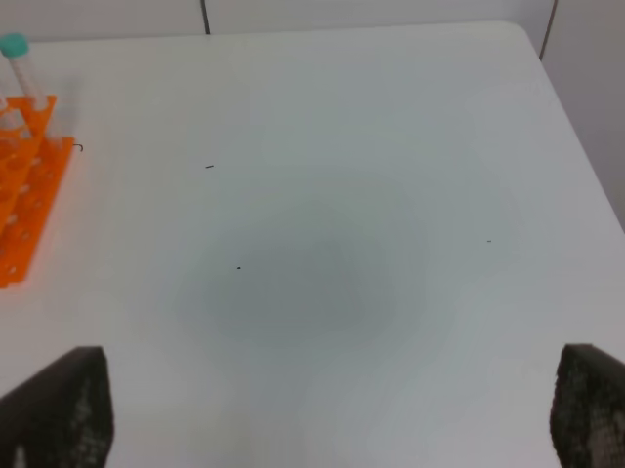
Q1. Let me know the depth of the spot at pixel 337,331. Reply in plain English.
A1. Along the camera's viewing axis, the spot at pixel 337,331 is 15.0 inches out.

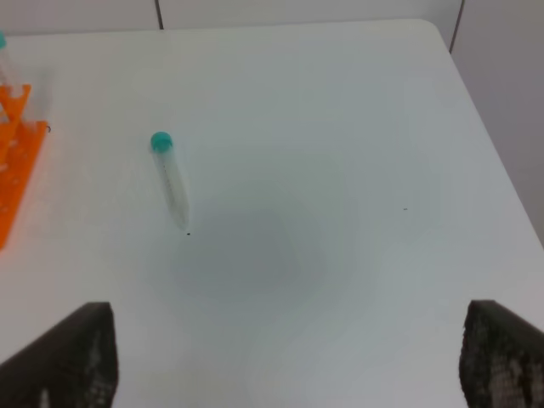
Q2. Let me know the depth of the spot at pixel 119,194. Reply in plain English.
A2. Along the camera's viewing axis, the spot at pixel 119,194 is 17.6 inches out.

